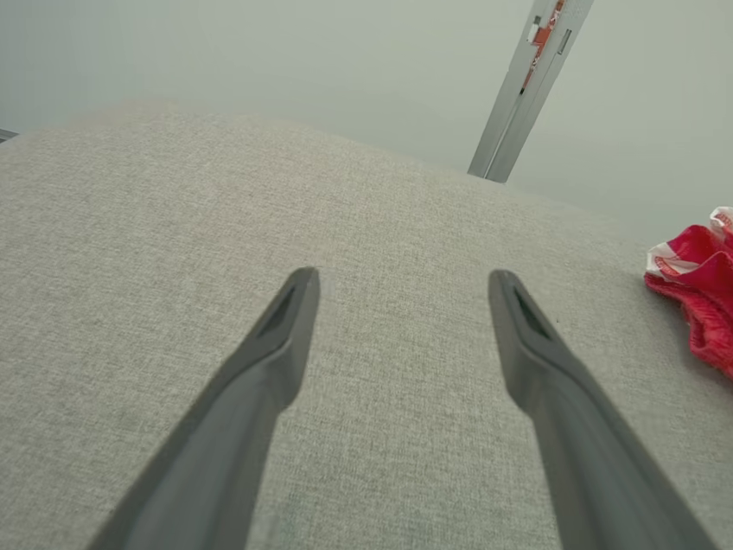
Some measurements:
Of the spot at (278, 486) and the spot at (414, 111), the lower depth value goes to the spot at (278, 486).
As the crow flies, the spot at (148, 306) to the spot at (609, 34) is 68 cm.
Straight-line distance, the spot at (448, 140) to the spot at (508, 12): 21 cm.
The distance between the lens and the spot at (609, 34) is 57 cm.
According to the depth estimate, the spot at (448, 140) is 70 cm from the camera.
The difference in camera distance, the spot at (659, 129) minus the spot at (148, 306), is 42 cm.
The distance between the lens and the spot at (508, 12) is 57 cm.
